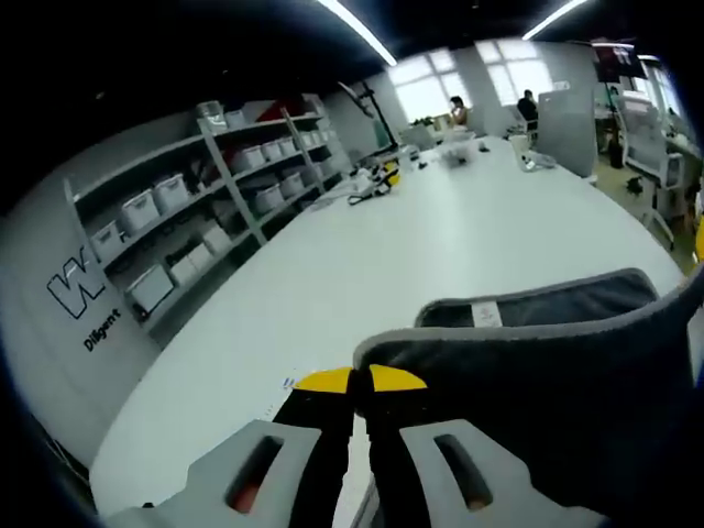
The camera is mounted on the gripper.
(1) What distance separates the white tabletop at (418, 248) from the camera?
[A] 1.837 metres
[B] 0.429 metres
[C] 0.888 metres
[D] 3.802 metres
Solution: [B] 0.429 metres
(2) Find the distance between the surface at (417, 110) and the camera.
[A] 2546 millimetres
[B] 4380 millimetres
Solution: [B] 4380 millimetres
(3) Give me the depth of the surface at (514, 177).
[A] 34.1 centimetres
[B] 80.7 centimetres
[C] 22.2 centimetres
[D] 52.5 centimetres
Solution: [D] 52.5 centimetres
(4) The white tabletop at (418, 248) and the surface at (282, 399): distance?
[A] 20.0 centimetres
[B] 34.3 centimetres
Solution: [B] 34.3 centimetres
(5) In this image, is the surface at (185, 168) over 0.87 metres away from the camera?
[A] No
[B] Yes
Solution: [B] Yes
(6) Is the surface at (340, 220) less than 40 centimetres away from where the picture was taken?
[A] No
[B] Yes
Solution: [A] No
